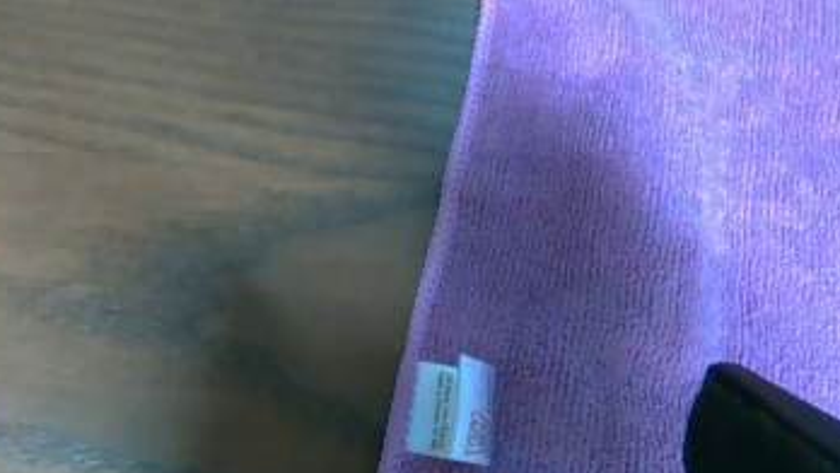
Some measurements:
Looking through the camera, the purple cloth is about 8.4 inches away.
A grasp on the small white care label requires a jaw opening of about 0.7 inches.
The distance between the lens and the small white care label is 7.4 inches.
